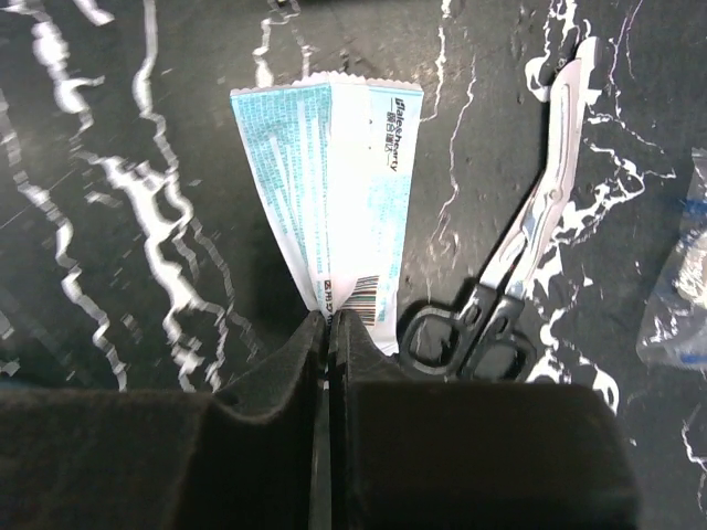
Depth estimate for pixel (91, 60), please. roughly 14.7 cm
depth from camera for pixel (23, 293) roughly 17.0 cm
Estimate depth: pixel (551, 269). roughly 18.2 cm
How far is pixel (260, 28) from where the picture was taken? roughly 14.7 cm
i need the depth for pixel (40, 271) roughly 16.7 cm
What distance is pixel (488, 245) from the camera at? roughly 17.7 cm
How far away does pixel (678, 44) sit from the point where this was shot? roughly 15.9 cm
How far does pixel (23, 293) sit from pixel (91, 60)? roughly 9.3 cm
